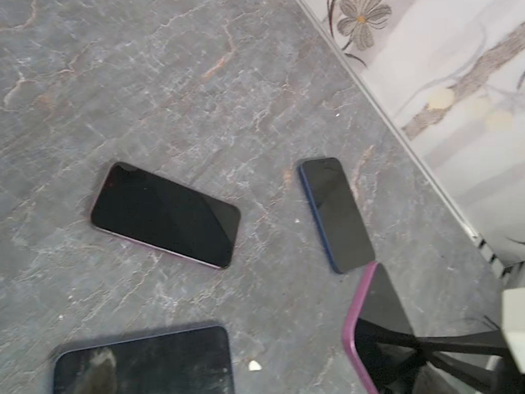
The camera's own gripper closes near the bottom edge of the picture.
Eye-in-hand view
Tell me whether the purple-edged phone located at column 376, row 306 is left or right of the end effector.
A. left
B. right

B

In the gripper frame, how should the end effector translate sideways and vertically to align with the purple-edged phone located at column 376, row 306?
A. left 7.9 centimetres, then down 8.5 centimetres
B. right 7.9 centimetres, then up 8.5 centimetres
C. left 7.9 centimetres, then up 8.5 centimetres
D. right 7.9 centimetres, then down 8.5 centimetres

D

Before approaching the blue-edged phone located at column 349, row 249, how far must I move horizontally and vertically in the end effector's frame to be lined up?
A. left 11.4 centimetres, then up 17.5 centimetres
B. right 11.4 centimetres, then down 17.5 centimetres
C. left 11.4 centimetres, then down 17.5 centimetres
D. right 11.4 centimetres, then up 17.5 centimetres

B

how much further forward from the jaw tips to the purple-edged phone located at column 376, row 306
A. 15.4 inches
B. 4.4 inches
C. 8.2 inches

B

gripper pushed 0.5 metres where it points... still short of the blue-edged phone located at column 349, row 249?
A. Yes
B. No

B

